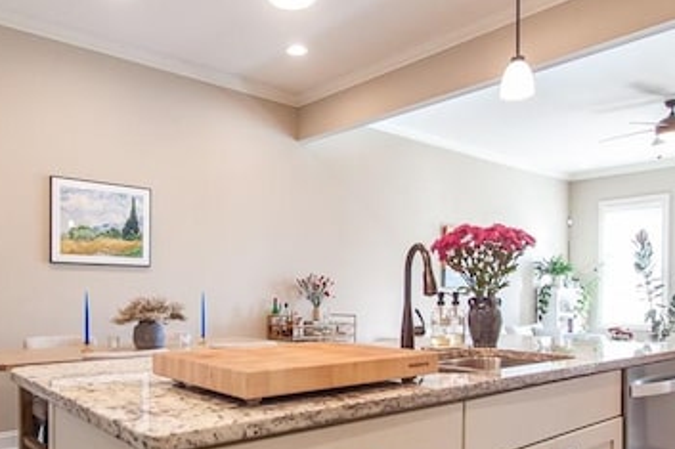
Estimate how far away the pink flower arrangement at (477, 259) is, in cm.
191.2
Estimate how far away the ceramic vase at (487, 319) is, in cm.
200.8
